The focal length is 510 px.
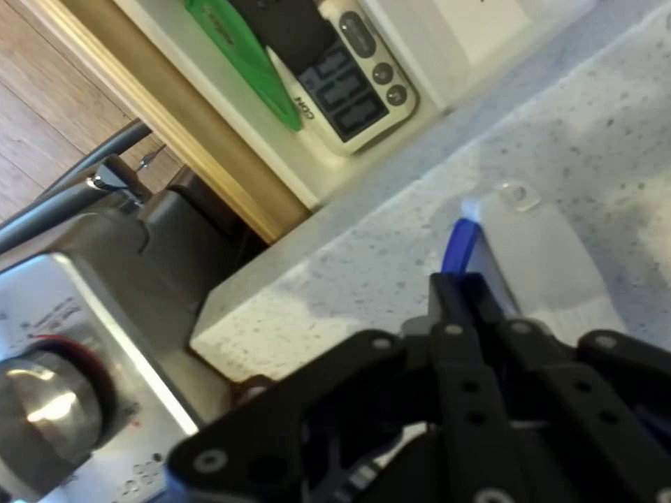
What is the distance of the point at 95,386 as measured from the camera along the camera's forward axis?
21.7cm

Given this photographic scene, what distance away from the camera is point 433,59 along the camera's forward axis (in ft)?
0.949

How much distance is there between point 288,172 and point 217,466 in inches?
9.11

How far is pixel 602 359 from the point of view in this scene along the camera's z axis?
11.2cm

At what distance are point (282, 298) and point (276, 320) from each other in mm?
12

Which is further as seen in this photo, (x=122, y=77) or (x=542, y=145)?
(x=122, y=77)

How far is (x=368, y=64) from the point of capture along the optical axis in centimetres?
29.6

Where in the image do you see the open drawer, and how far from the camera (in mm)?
(193, 135), 251 mm

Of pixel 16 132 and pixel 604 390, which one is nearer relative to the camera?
pixel 604 390

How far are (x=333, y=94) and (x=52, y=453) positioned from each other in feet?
0.747

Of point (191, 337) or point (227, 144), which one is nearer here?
point (191, 337)

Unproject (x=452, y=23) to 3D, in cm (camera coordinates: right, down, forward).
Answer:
(6.9, -13.4, 29.9)

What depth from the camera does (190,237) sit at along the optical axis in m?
0.274

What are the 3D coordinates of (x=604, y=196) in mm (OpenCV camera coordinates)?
(92, -19, 171)

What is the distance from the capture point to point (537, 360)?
4.29 inches

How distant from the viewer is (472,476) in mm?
72

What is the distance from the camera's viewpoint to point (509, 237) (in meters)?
0.171

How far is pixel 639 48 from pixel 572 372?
105 millimetres
